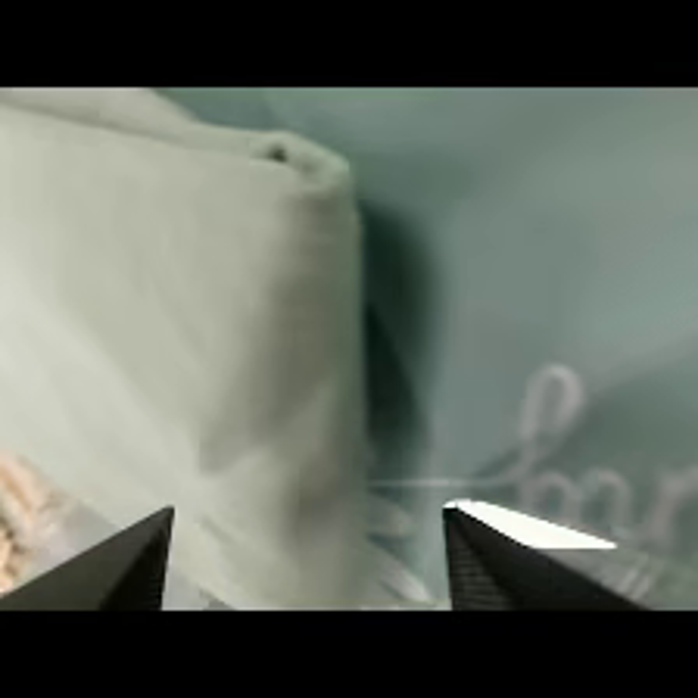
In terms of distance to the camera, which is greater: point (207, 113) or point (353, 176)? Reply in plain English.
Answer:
Of the two, point (207, 113) and point (353, 176), the farther is point (207, 113).
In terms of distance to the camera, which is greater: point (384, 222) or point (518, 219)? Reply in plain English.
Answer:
Of the two, point (384, 222) and point (518, 219), the farther is point (384, 222).
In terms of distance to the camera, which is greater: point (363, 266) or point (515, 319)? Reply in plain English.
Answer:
Of the two, point (363, 266) and point (515, 319), the farther is point (363, 266).
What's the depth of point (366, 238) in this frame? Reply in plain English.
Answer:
From the lens, point (366, 238) is about 16 cm away.
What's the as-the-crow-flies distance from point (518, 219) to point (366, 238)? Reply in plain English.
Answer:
Point (518, 219) and point (366, 238) are 4 cm apart.
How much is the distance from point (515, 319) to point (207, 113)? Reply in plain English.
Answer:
distance from point (515, 319) to point (207, 113) is roughly 9 cm
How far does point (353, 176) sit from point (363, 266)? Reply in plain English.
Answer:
As the crow flies, point (363, 266) to point (353, 176) is 2 cm.
